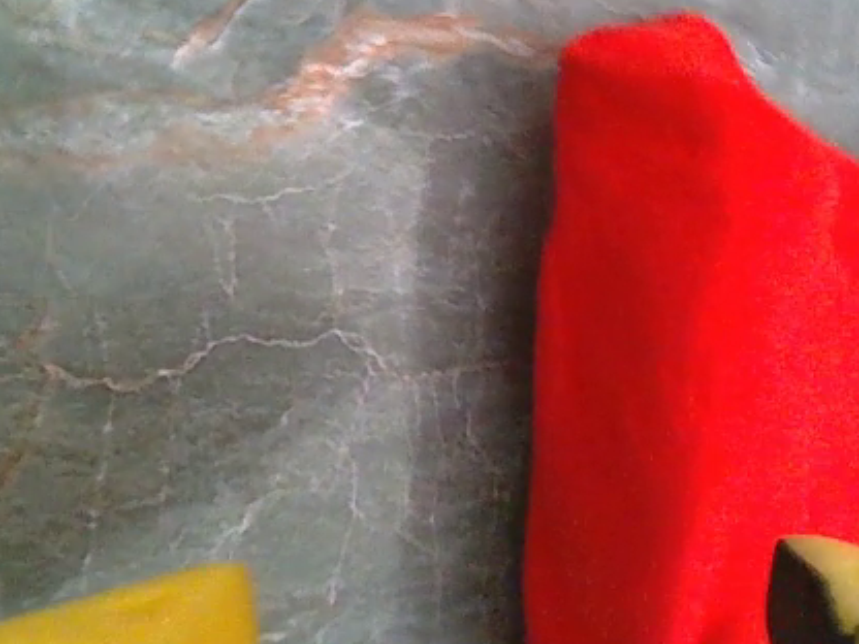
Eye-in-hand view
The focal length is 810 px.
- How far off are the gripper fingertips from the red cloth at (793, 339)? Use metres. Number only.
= 0.057
